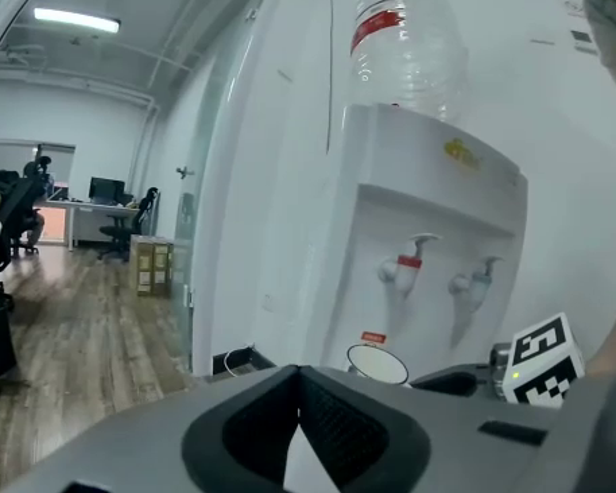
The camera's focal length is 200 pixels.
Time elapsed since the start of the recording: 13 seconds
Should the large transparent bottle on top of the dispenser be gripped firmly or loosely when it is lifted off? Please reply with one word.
Firmly
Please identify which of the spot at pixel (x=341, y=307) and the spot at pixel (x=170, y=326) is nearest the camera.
the spot at pixel (x=341, y=307)
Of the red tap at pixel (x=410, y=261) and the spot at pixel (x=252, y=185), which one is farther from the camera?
the spot at pixel (x=252, y=185)
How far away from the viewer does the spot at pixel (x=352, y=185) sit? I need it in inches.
8.3 inches
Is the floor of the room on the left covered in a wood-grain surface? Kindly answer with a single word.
Yes
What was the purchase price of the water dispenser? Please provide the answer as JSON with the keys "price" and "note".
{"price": null, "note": "The price cannot be determined from the photo."}
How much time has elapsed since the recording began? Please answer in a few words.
13 seconds
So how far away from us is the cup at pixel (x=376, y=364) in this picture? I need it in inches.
8.9 inches
